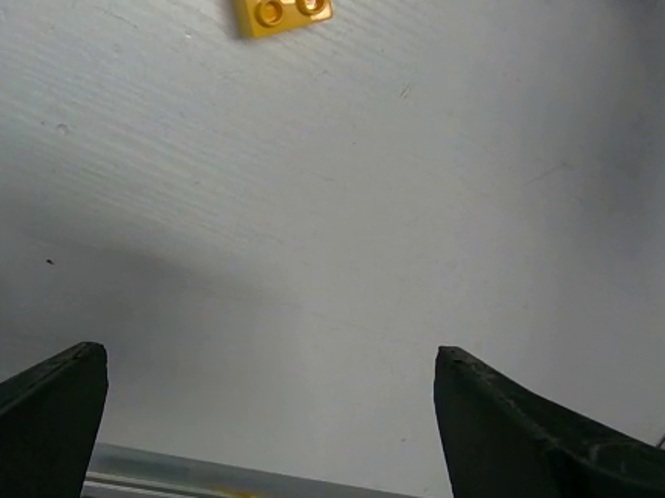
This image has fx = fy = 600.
### Am I right that point x=570, y=334 is closer to the camera than point x=596, y=481, or not?
Nope

### Am I right that point x=558, y=460 is closer to the camera than point x=572, y=77, or not?
Yep

### Am I right that point x=653, y=213 is closer to the camera than point x=609, y=37, or not?
Nope

